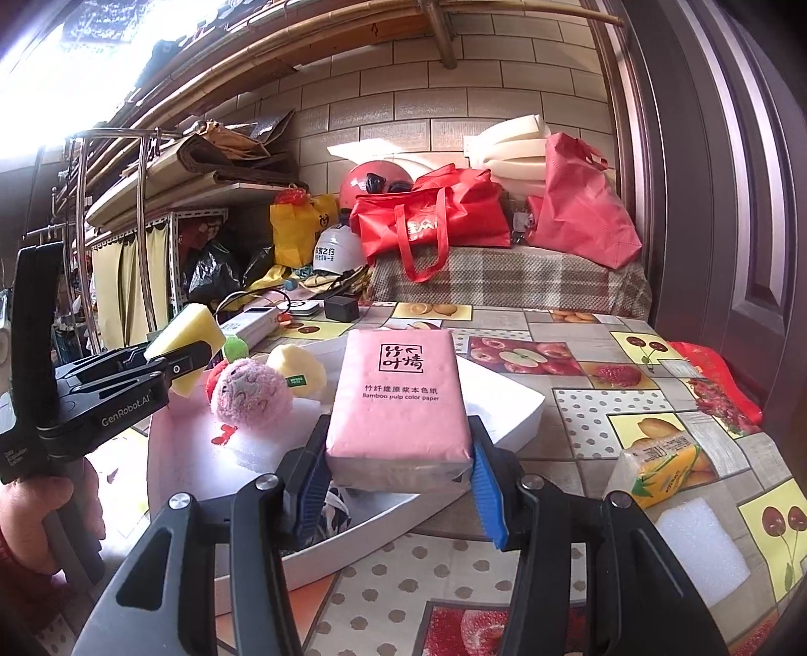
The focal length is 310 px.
how far is the pink tissue pack from the camera along each axis (x right, y down, z forward)? give three numbers in cm.
Answer: 0.0, 3.0, 10.0
